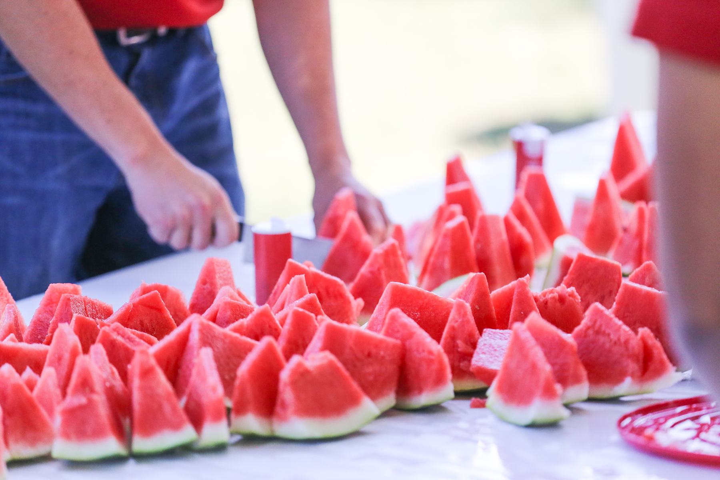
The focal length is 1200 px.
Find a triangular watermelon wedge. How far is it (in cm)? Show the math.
Location: (257, 389)
Opposite edges: (246, 434), (269, 337)
Span in the image = √((269 − 246)² + (434 − 337)²) = 100 px
True span ≈ 10.5 cm
Depth = focal length × true span / span in the image = 1200 × 10.5 / 100 = 126.0 cm
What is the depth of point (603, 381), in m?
1.335
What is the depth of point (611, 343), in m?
1.337
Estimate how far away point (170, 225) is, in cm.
169.3
